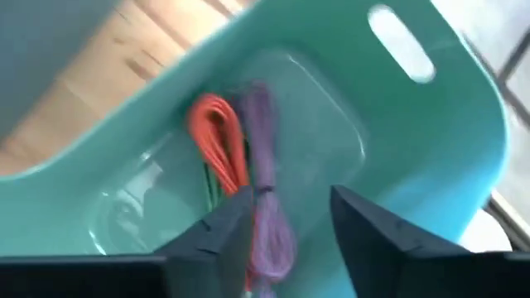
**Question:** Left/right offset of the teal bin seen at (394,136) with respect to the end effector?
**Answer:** right 10 cm

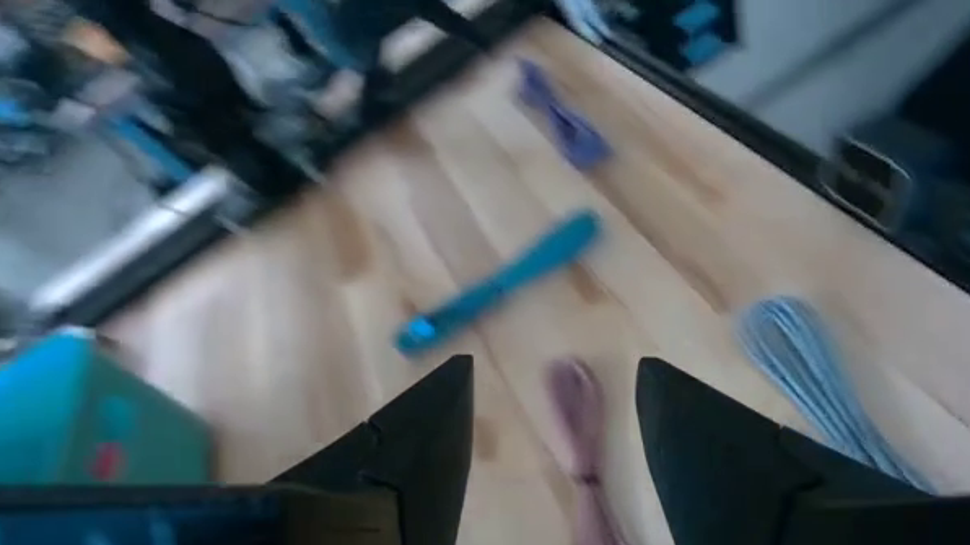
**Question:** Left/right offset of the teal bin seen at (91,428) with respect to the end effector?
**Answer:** left 27 cm

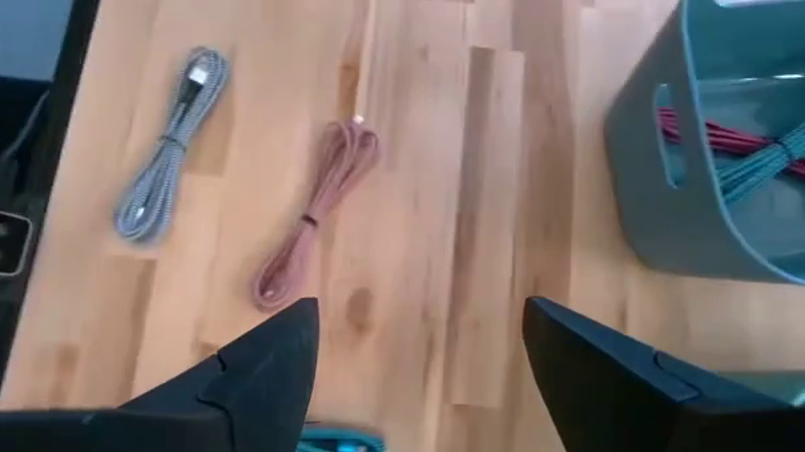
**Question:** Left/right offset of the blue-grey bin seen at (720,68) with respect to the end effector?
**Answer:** right 25 cm

